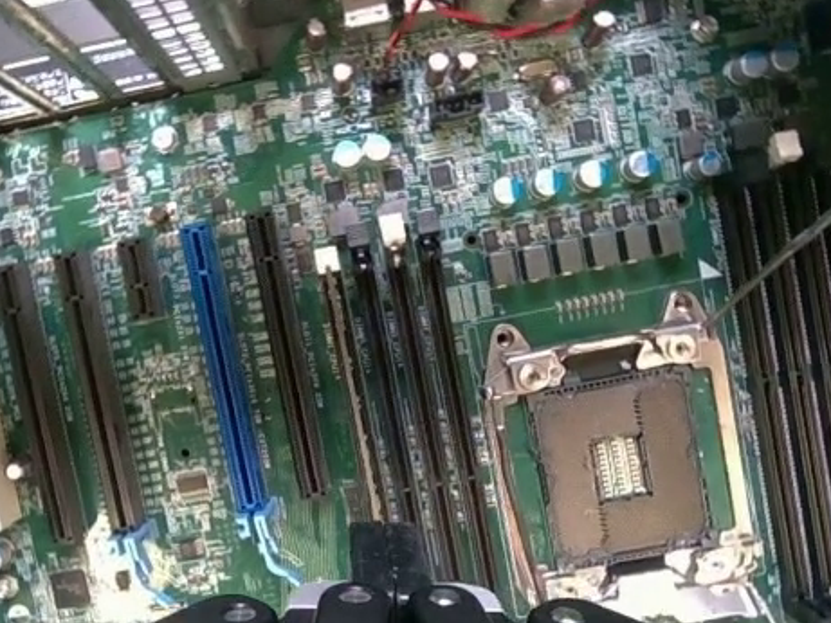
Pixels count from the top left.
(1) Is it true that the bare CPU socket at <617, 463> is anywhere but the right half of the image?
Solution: no
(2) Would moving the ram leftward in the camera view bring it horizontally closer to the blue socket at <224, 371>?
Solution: yes
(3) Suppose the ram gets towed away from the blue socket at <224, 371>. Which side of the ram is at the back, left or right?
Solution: left
